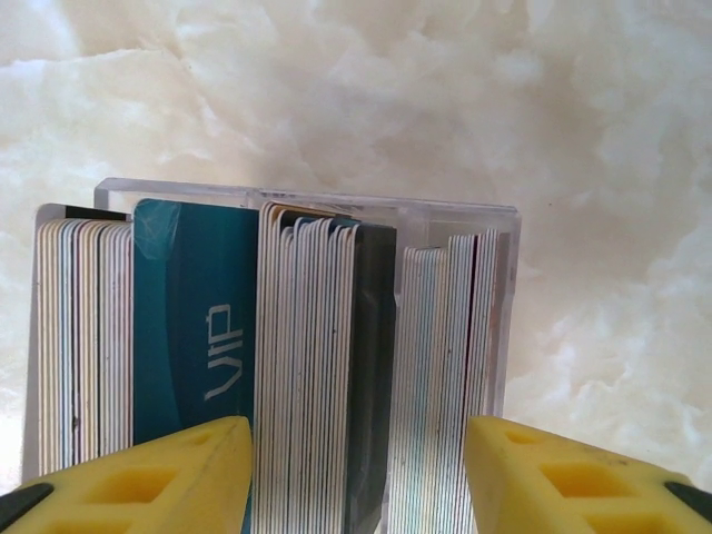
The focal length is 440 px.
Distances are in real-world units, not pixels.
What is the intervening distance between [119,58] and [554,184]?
160 millimetres

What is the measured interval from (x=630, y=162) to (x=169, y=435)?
0.591ft

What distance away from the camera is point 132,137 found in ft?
0.485

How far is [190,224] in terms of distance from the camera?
8.3 cm

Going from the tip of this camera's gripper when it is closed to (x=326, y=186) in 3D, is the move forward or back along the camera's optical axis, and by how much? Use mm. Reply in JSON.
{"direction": "forward", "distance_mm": 63}

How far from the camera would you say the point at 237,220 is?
9.3 cm

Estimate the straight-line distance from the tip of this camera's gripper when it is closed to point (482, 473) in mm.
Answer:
26

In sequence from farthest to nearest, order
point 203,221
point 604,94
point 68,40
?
1. point 604,94
2. point 68,40
3. point 203,221

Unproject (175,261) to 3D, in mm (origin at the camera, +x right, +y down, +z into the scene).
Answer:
(-34, -2, 81)

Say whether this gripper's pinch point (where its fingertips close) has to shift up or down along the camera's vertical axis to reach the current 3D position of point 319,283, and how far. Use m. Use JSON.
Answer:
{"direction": "up", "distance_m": 0.033}

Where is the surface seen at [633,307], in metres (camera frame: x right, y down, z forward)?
(0.111, 0.014, 0.173)

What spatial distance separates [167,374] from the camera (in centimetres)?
8.1

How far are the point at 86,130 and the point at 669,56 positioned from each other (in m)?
0.214

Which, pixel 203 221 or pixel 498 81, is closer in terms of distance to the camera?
pixel 203 221

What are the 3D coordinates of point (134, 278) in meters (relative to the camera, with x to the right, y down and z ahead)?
(-0.040, 0.001, 0.079)

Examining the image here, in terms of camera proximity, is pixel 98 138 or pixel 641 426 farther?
pixel 641 426

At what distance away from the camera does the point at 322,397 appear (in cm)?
8.9

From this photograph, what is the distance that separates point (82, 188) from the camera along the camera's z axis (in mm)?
148

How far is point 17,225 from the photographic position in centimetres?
14.6

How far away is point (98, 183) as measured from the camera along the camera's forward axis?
0.148m

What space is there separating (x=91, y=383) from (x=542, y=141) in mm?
160

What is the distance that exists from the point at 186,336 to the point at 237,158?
0.086 metres

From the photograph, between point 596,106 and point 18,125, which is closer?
point 18,125

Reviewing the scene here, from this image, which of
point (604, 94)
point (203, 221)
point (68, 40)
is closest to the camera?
point (203, 221)

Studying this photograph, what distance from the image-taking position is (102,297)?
0.080 metres

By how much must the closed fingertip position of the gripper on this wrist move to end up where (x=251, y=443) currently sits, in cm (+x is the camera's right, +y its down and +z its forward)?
(-2.3, 0.2, 0.1)
